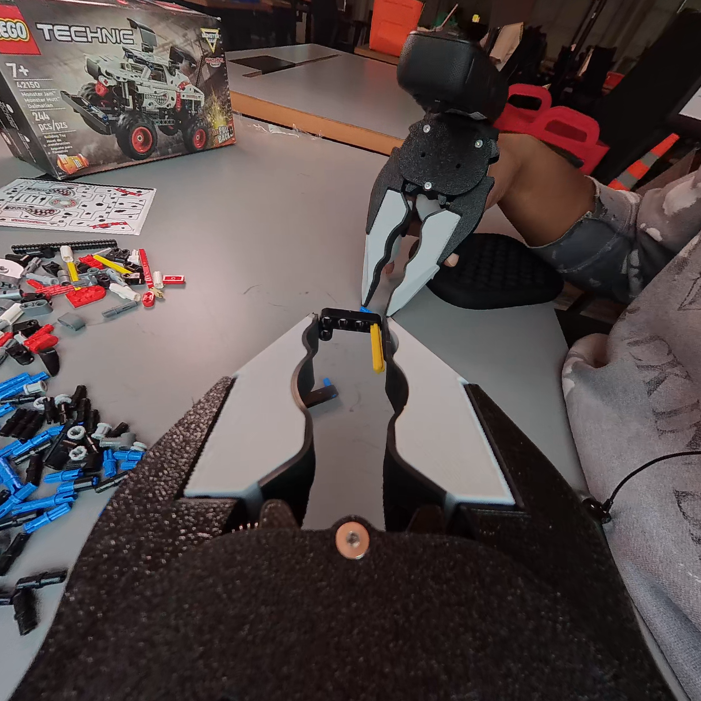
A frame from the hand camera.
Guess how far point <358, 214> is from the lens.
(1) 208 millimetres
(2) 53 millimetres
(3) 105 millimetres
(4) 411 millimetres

(4) 411 millimetres

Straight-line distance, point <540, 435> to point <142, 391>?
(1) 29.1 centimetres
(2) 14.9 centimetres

(1) 29.1 centimetres

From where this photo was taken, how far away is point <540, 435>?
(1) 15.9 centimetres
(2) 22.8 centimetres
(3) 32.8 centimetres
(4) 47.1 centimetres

(2) 22.8 centimetres

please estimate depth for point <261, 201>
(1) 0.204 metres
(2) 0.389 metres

(2) 0.389 metres

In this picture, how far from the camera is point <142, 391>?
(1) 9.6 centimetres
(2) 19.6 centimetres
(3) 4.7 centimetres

(2) 19.6 centimetres

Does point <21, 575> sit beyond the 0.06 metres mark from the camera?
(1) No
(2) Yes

(2) Yes

